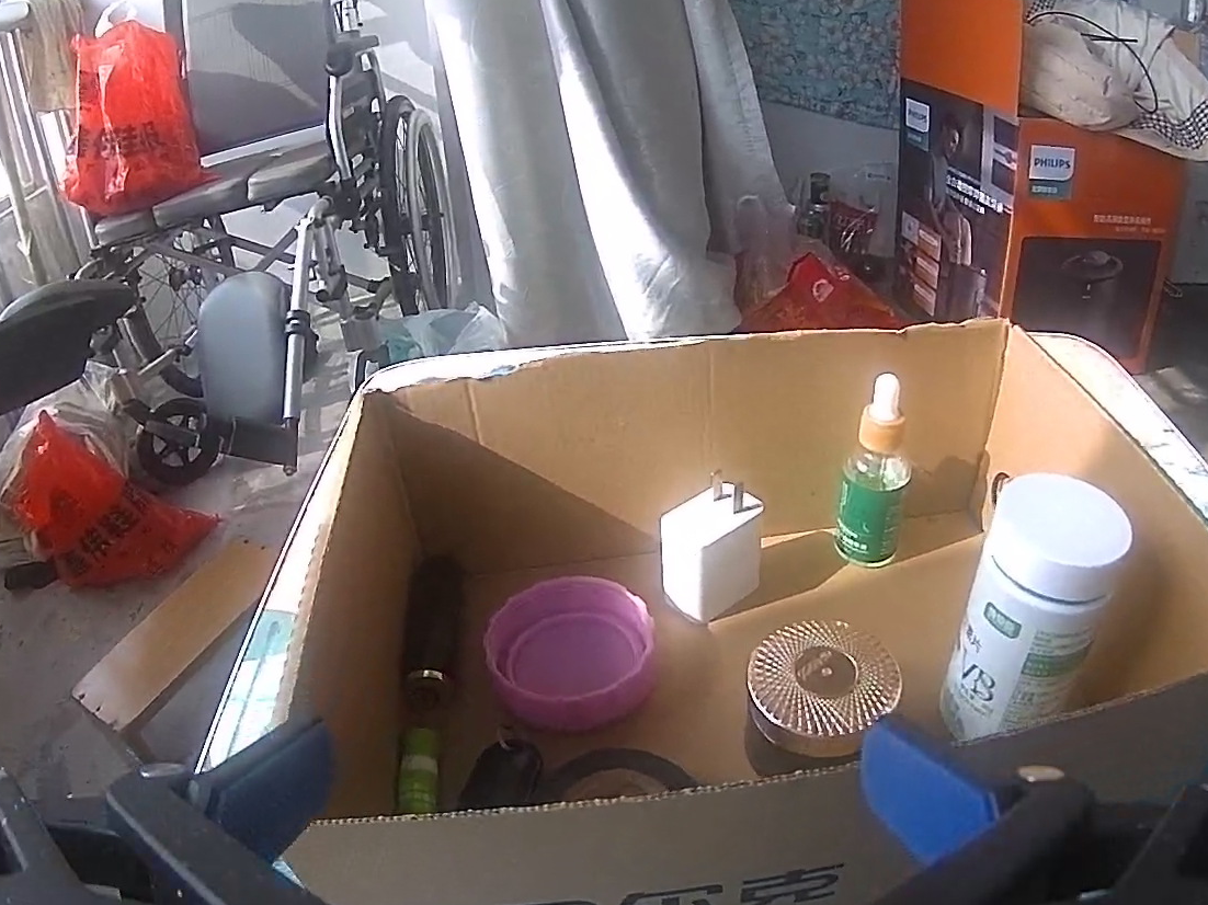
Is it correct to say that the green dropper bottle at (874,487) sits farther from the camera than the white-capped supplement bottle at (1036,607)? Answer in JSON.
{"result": "yes"}
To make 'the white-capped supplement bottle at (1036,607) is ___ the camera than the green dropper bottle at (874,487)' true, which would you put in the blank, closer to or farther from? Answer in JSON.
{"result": "closer to"}
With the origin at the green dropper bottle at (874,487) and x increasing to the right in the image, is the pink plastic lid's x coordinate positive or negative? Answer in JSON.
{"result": "negative"}
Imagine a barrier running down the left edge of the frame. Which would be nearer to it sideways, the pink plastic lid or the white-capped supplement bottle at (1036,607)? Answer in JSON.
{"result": "the pink plastic lid"}
